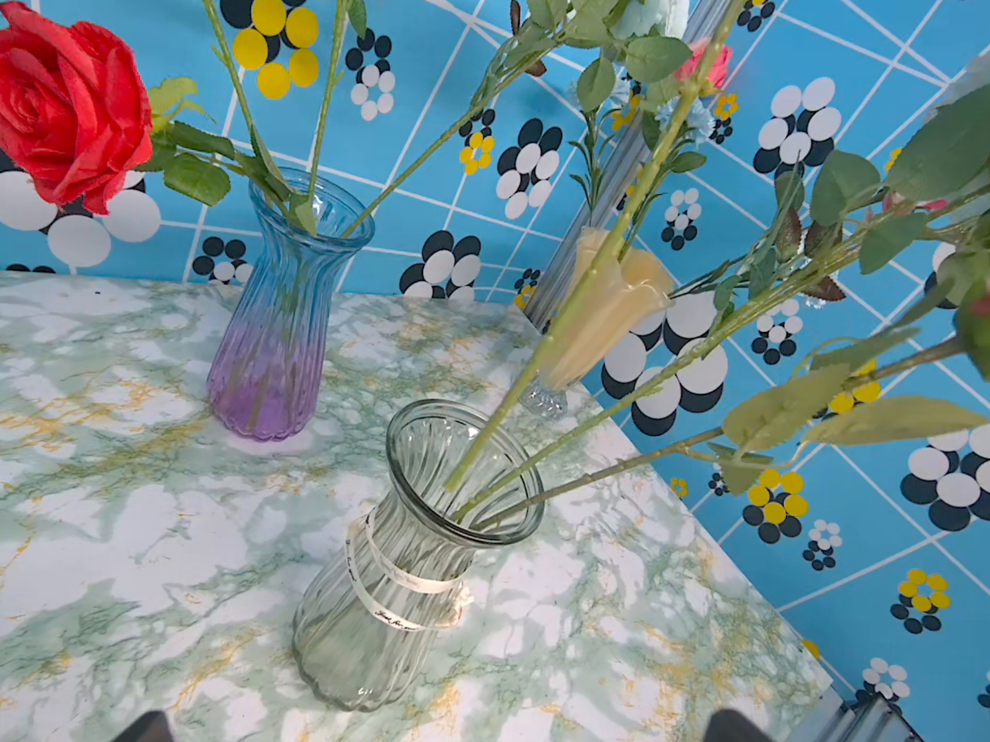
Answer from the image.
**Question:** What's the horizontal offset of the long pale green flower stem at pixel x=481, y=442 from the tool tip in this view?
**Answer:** right: 3.1 centimetres

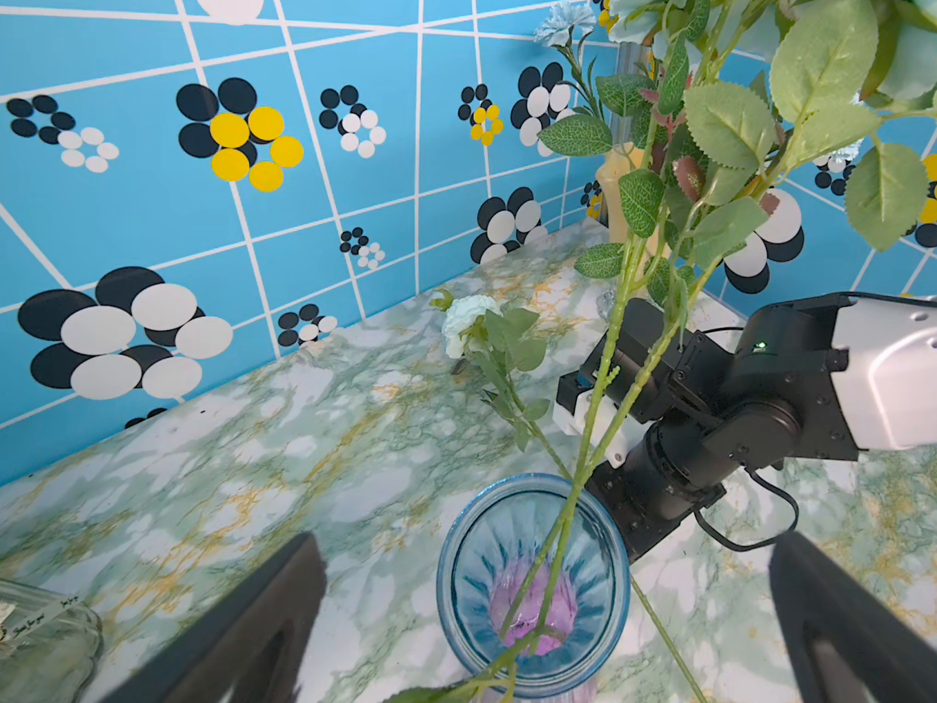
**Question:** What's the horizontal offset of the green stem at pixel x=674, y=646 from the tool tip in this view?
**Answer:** right: 12.1 centimetres

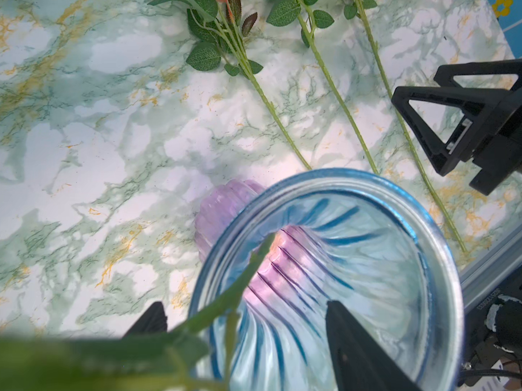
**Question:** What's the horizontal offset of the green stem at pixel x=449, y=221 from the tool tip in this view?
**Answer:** right: 30.8 centimetres

